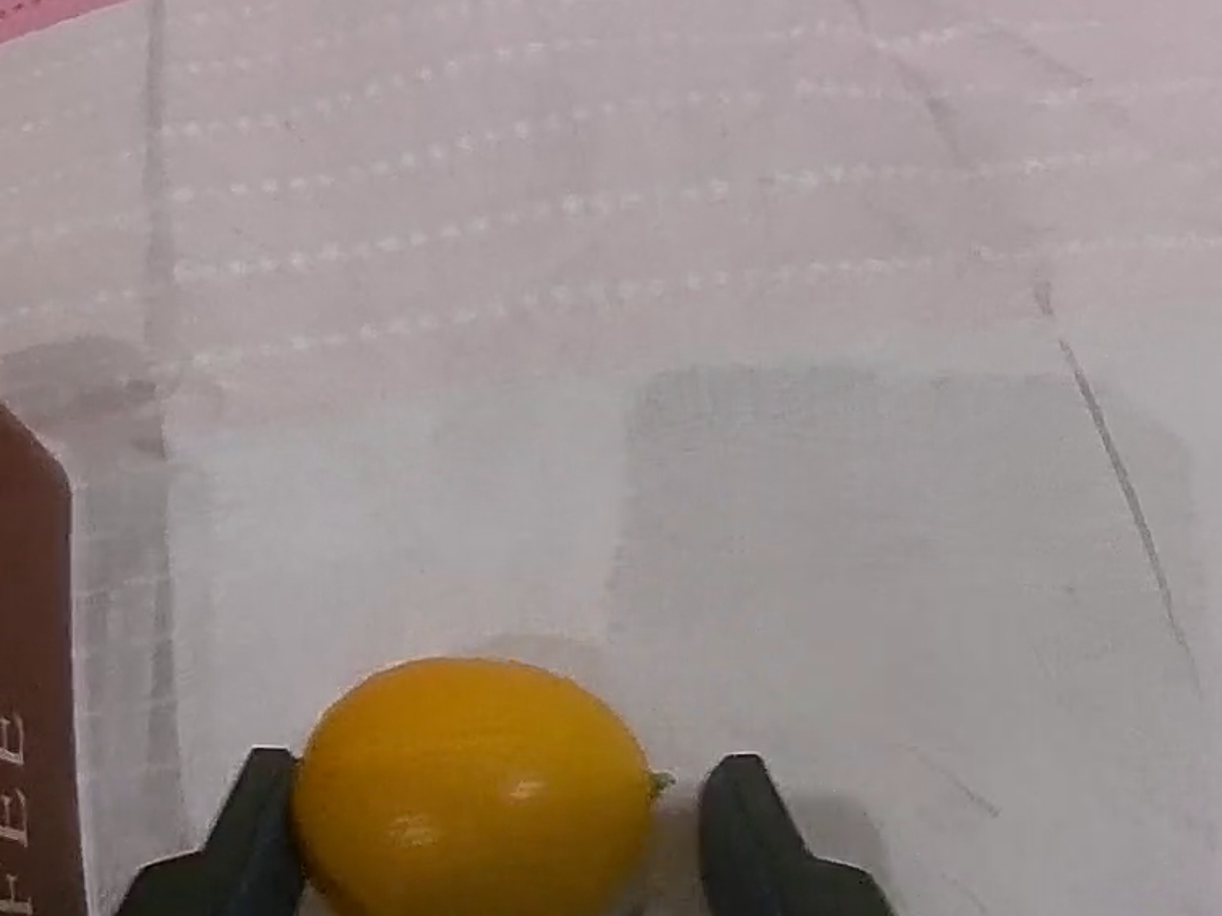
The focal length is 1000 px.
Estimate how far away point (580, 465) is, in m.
0.144
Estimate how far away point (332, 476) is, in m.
0.147
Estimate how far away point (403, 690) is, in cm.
10.7
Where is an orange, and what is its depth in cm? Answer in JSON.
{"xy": [465, 805], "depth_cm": 9.8}
